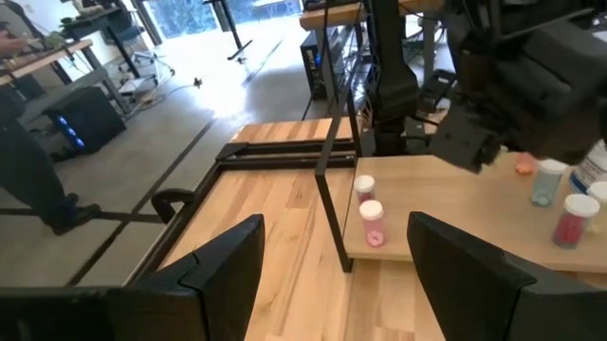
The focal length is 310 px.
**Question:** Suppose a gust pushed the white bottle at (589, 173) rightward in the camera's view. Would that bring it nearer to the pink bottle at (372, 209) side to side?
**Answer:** no

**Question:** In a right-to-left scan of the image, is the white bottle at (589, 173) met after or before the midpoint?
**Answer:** before

